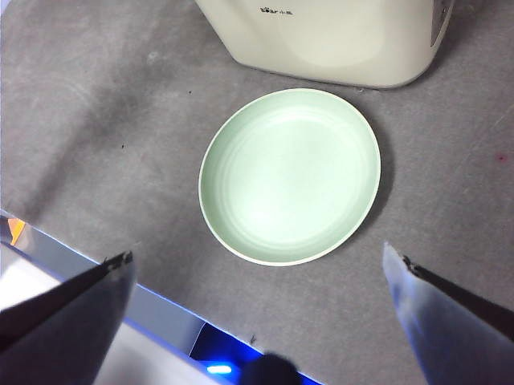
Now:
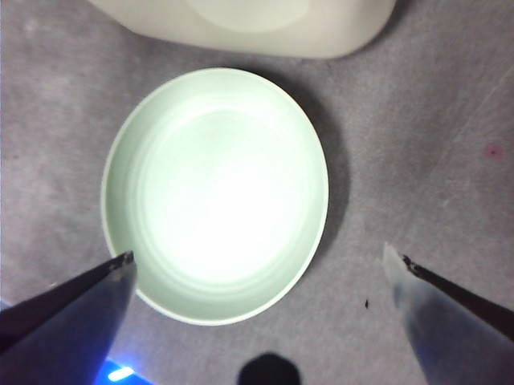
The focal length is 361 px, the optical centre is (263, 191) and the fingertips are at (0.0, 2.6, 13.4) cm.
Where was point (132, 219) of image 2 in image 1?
[218, 194]
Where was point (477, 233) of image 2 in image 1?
[488, 211]
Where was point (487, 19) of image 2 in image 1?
[498, 72]
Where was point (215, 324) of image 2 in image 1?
[278, 265]
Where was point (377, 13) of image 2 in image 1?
[424, 58]
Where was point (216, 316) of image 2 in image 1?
[279, 261]
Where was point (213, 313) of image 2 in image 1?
[276, 259]
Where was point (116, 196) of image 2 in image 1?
[208, 177]
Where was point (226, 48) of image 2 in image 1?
[307, 78]
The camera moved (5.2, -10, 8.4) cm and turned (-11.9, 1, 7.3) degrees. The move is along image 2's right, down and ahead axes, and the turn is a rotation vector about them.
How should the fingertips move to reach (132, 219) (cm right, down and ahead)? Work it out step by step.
In image 1: (218, 194)
Lens distortion: small
Without the rotation = (218, 194) rotated by (11.9, -1, -7.3) degrees = (207, 124)
Parallax in y = 124 - 219 = -95 px
Pixels from centre = 124 - 191 = -67 px
Depth = (focal length · move down - pixels from centre · move ahead) / parallax = (361 · (-10) - (-67) · 8.4) / (-95) = (-3610 - (-562.8)) / (-95) = -3047.2 / (-95) = 32.1 cm
Right of the camera = (x - centre x) · depth / focal length = (132 - 263) · 32.1 / 361 = -11.6 cm
Down from the camera = (y - centre y) · depth / focal length = (219 - 191) · 32.1 / 361 = 2.5 cm
From the fingertips = (right, down, depth) - fingertips = (-11.6, 2.5, 32.1) - (0.0, 2.6, 13.4) = (-11.6, -0.1, 18.7) cm
Is that point where the fingertips would close? no
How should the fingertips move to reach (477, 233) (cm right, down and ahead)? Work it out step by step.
In image 1: (488, 211)
Lens distortion: small
Without the rotation = (488, 211) rotated by (11.9, -1, -7.3) degrees = (479, 107)
Parallax in y = 107 - 233 = -126 px
Pixels from centre = 107 - 191 = -84 px
Depth = (focal length · move down - pixels from centre · move ahead) / parallax = (361 · (-10) - (-84) · 8.4) / (-126) = (-3610 - (-705.6)) / (-126) = -2904.4 / (-126) = 23.1 cm
Right of the camera ≈ 13.6 cm
Down from the camera ≈ 2.6 cm
From the fingertips = (right, down, depth) - fingertips = (13.6, 2.6, 23.1) - (0.0, 2.6, 13.4) = (13.6, 0.0, 9.7) cm
Is that point where the fingertips would close? no
